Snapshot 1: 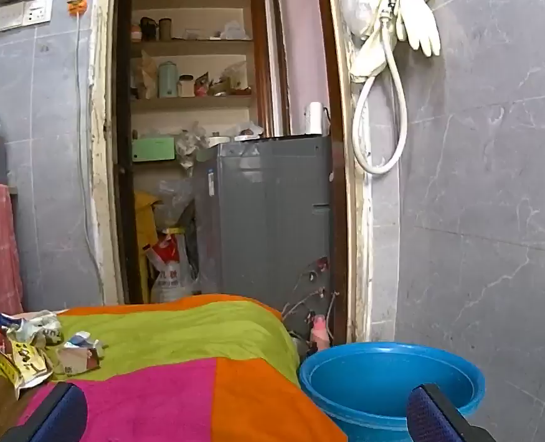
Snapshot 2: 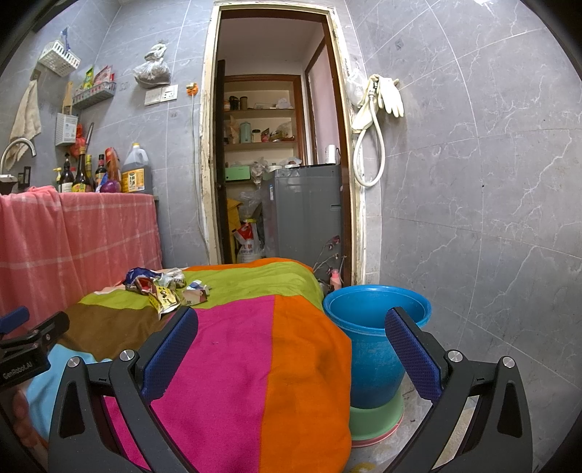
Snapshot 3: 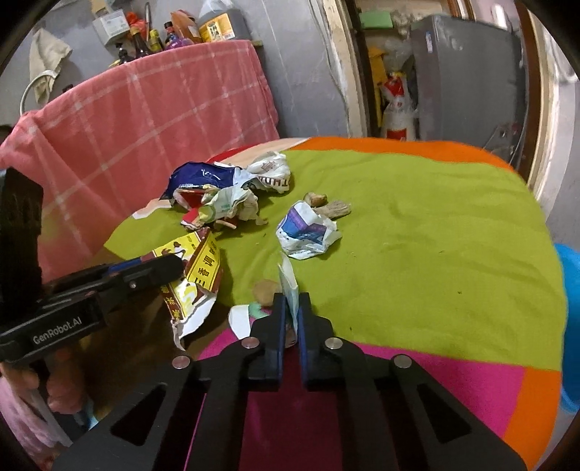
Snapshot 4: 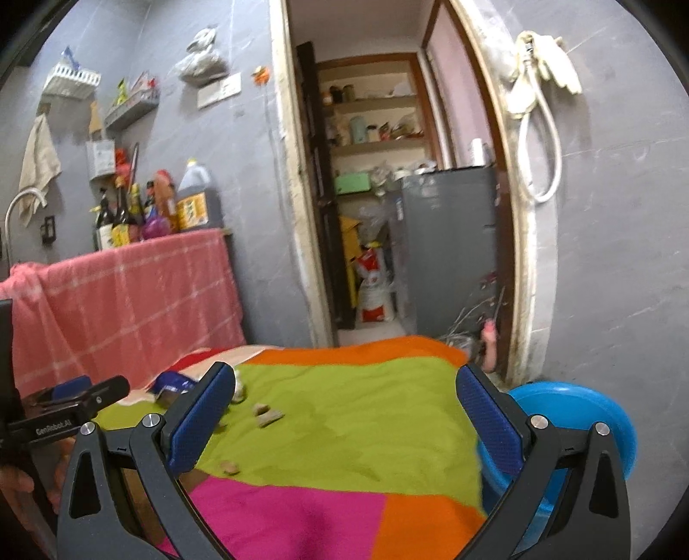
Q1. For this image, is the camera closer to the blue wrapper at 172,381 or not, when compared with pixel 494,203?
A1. Yep

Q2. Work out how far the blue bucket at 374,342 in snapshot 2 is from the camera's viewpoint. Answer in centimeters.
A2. ~39 cm

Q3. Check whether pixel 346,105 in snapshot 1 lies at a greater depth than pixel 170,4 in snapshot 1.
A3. Nope

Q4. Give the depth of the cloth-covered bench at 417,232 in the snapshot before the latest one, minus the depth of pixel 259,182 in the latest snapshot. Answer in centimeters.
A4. -59 cm

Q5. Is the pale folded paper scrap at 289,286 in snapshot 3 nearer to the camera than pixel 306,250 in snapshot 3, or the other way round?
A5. The pale folded paper scrap at 289,286 in snapshot 3

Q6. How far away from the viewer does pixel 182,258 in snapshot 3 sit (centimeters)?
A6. ~14 cm

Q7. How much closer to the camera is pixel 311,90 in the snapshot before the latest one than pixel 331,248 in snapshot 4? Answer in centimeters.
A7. 104 cm

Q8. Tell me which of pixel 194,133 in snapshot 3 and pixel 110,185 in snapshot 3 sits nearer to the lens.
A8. Pixel 110,185 in snapshot 3

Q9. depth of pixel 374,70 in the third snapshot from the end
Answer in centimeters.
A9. ~85 cm

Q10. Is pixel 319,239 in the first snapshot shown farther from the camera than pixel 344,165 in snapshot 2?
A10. Yep

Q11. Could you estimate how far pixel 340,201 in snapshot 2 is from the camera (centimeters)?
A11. ~144 cm

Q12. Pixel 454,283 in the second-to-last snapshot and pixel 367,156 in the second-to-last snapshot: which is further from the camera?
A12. Pixel 367,156 in the second-to-last snapshot

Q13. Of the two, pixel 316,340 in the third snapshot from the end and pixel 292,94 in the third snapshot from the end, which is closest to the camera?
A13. Pixel 316,340 in the third snapshot from the end

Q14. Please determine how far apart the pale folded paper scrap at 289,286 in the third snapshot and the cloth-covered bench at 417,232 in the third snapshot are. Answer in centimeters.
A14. ~10 cm

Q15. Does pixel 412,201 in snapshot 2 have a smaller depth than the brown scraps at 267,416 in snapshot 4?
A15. Nope

